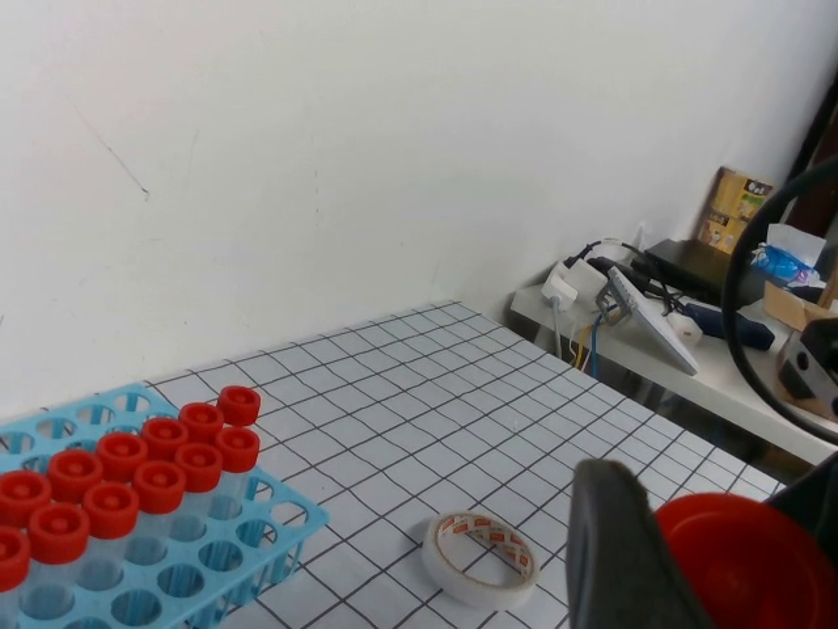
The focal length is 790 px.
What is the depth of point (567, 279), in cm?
128.3
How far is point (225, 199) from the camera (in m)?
0.664
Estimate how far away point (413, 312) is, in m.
0.997
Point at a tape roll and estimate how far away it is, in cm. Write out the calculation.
Pixel: (481, 595)
Edges: (427, 534), (534, 587)
Size in pixels = √((534 − 427)² + (587 − 534)²) = 119 px
Actual size ≈ 8.3 cm
Depth = focal length × actual size / size in pixels = 790 × 8.3 / 119 = 55.1 cm
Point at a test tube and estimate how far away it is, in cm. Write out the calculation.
Pixel: (59, 524)
Edges: (32, 559), (80, 563)
Size in pixels = √((80 − 32)² + (563 − 559)²) = 48 px
Actual size ≈ 2.3 cm
Depth = focal length × actual size / size in pixels = 790 × 2.3 / 48 = 37.9 cm
